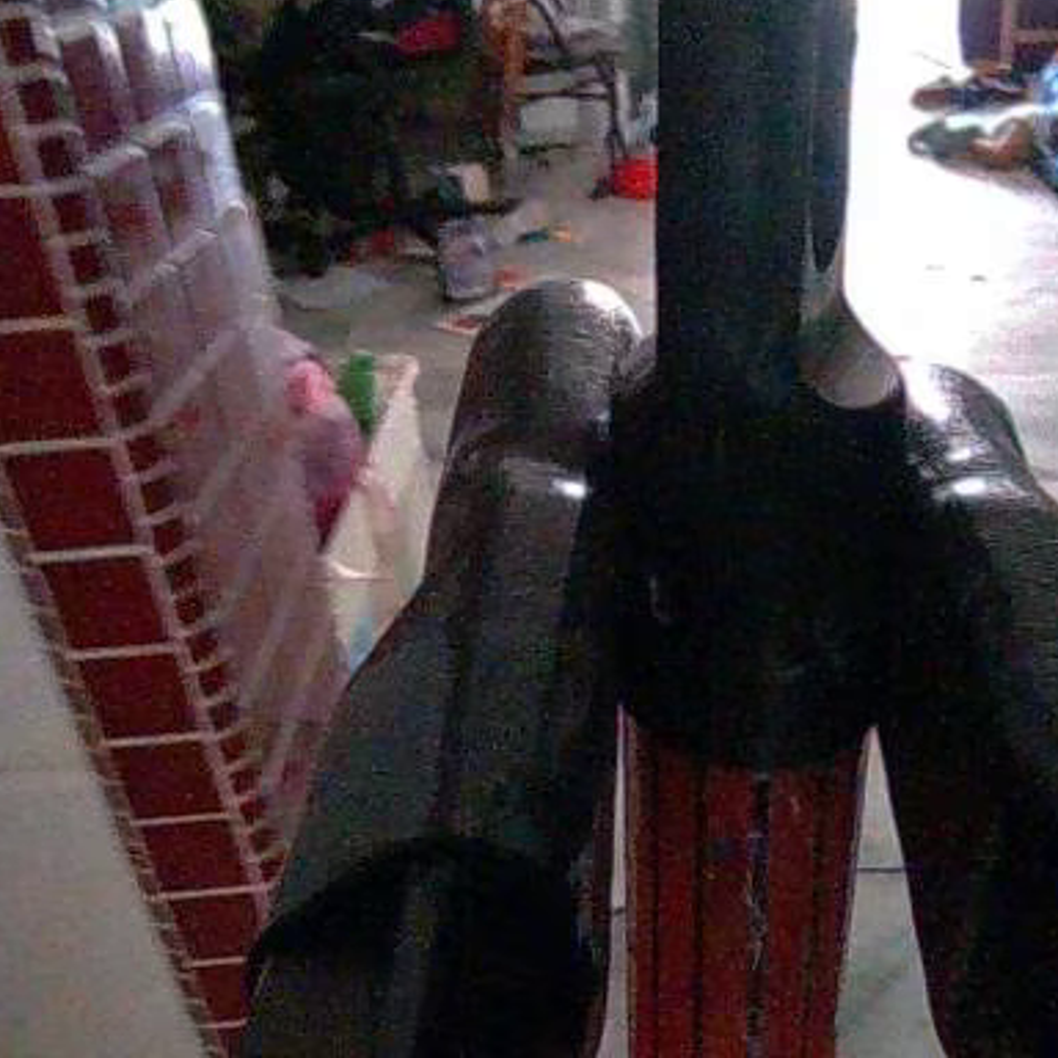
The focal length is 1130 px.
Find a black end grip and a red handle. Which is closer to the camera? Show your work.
Black end grip: at (742, 42), depth ≈ 6.6 cm
Red handle: at (742, 905), depth ≈ 9.3 cm
Compare the depths: 6.6 < 9.3
Answer: black end grip
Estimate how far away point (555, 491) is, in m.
0.076
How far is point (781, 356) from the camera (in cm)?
7.2
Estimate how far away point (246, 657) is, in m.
0.519
